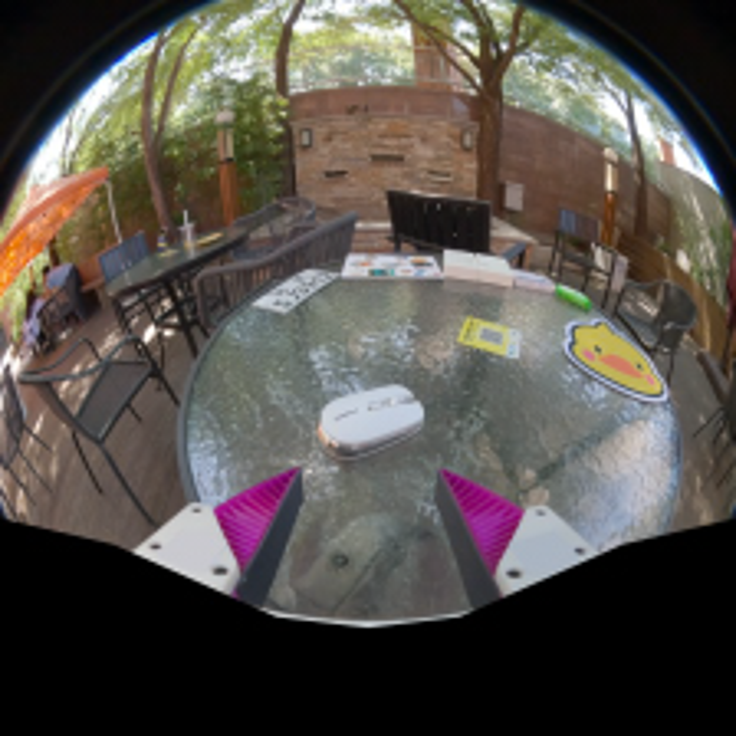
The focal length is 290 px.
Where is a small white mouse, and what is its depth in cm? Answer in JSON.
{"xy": [366, 422], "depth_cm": 24.2}
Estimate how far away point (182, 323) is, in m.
1.06
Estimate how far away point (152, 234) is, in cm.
298.0
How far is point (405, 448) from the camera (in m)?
0.25
